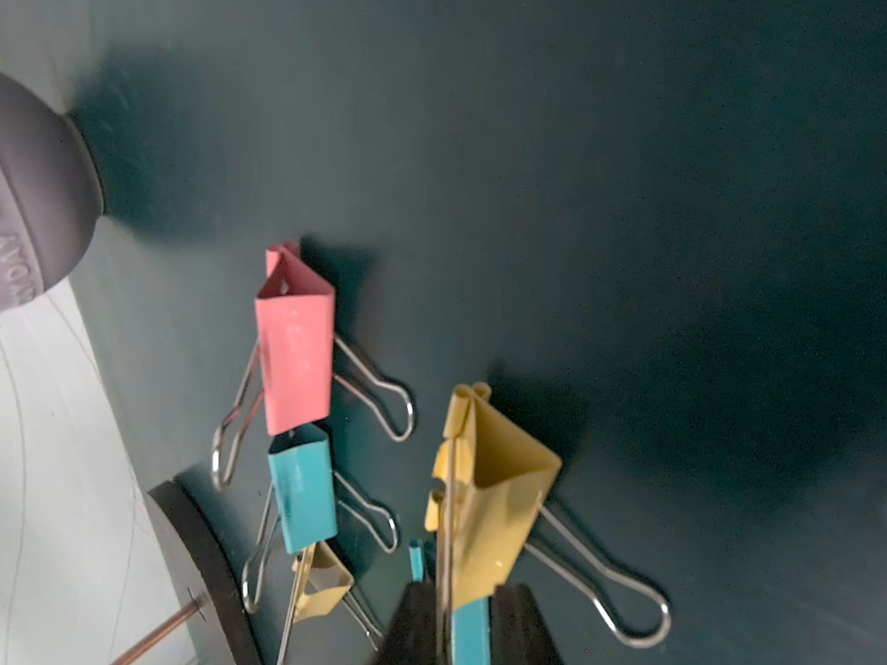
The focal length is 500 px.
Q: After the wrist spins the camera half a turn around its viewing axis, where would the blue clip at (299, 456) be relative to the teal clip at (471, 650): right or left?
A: Right
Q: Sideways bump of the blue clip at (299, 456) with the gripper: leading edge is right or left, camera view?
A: Left
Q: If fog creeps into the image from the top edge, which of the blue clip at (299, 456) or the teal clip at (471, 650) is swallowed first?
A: The blue clip
